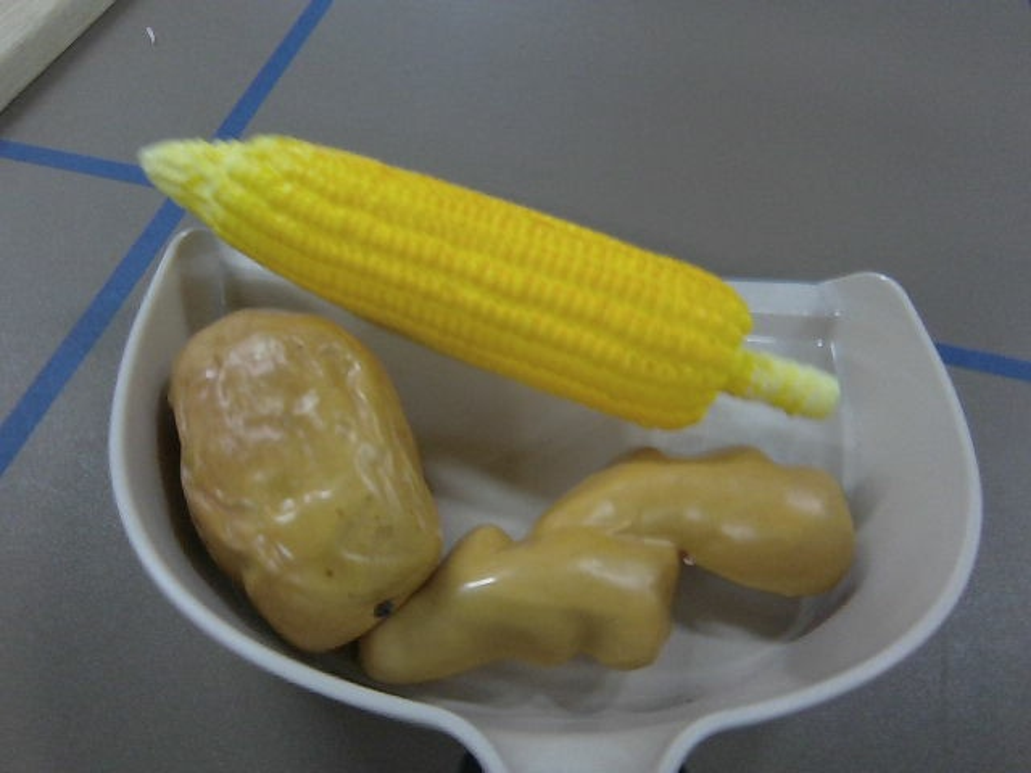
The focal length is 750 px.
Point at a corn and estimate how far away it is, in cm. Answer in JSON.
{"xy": [621, 329], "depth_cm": 20.0}
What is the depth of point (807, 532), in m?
0.194
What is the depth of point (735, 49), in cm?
39.1
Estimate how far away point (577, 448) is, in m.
0.243
